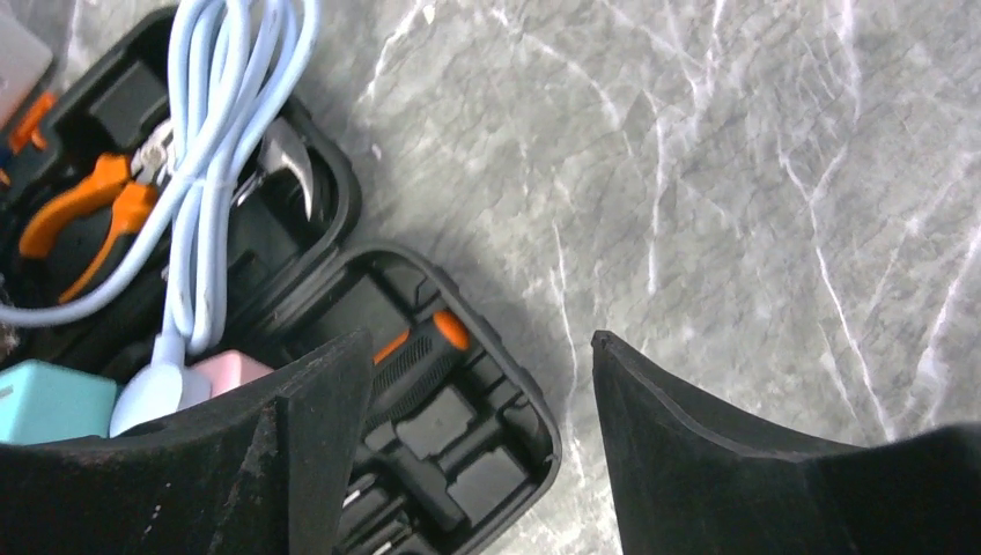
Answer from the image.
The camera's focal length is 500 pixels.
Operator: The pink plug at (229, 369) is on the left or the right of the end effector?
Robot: Left
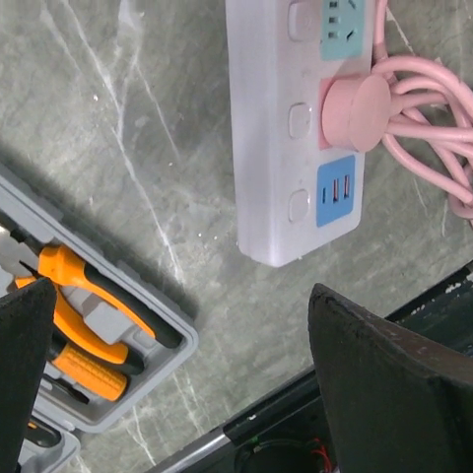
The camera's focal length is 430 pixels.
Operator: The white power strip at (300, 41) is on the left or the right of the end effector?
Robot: Right
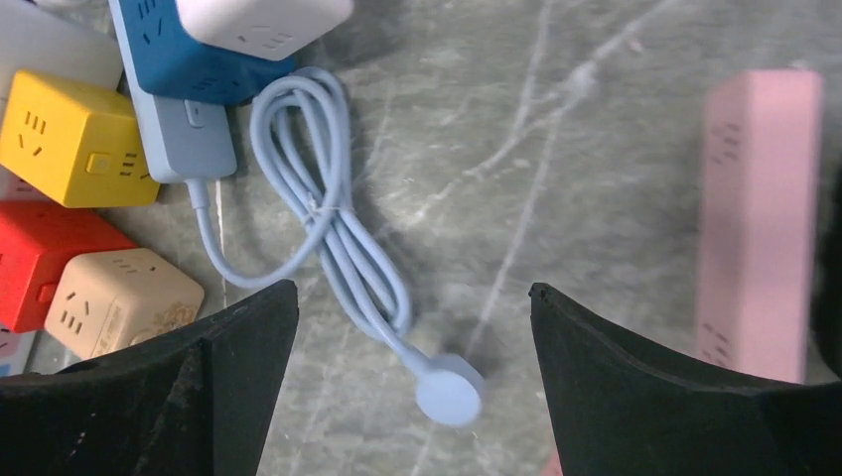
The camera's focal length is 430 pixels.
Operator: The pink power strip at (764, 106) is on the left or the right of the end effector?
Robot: Right
